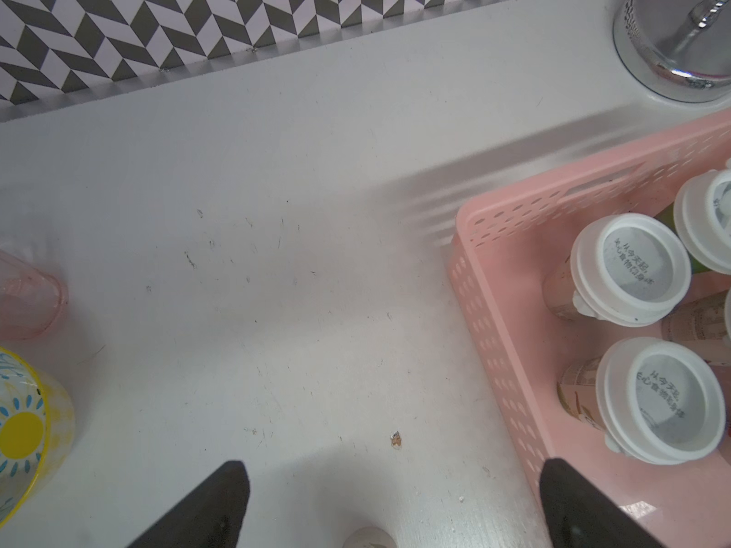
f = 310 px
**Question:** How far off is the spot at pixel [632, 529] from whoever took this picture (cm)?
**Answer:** 6.0

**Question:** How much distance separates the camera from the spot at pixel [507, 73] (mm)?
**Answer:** 340

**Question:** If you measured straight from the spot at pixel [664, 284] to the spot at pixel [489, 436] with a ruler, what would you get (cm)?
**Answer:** 16.0

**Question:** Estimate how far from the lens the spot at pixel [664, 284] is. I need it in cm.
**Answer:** 19.7

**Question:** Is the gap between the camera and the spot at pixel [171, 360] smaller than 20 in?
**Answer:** yes

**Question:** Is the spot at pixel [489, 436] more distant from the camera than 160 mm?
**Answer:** yes

